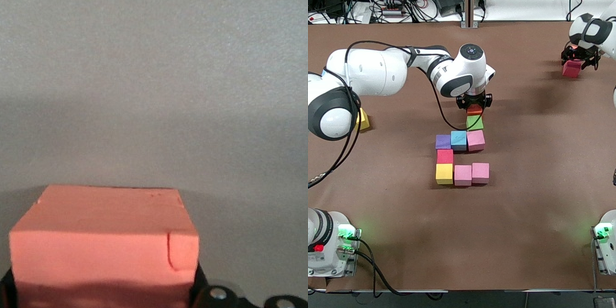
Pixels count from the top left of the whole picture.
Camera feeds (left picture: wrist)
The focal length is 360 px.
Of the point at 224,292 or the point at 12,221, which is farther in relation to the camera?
the point at 12,221

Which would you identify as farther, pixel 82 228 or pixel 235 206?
pixel 235 206

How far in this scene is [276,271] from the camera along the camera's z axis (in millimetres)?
187

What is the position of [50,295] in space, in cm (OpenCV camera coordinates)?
(-3.4, 4.6, 11.6)

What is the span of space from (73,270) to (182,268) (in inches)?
1.39

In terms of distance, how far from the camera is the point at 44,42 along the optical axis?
15.6cm

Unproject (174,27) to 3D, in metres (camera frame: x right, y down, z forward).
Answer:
(0.009, -0.058, 0.160)

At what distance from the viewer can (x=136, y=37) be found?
6.27 inches

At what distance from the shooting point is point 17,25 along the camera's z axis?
15.4cm

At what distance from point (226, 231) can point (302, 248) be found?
0.04m

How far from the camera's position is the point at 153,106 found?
16.6 centimetres

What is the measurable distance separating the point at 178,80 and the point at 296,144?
6.5cm

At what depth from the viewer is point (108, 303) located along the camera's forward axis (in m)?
0.12

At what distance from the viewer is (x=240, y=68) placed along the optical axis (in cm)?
16.6

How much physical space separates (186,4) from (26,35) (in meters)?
0.07

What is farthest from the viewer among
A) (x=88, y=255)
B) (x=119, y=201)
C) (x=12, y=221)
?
(x=12, y=221)

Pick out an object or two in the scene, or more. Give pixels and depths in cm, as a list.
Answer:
- red block [103, 255]: 11.5 cm

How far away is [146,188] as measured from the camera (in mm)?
173
